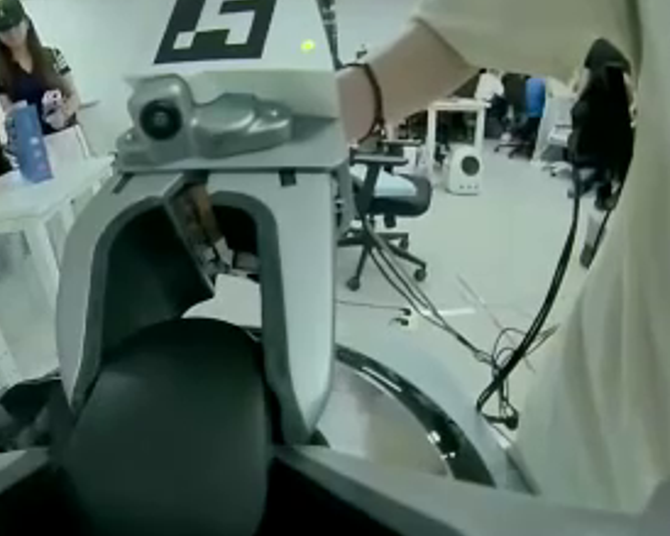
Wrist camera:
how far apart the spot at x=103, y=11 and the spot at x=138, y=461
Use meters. 4.610 m.
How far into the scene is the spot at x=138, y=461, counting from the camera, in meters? 0.081 m.
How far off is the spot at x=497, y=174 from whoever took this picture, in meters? 4.119 m.
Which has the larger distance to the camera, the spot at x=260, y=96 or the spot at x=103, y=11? The spot at x=103, y=11.
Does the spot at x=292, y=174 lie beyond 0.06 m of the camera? Yes.
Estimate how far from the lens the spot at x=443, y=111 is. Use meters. 3.745 m.
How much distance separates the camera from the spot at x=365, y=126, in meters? 0.237 m.
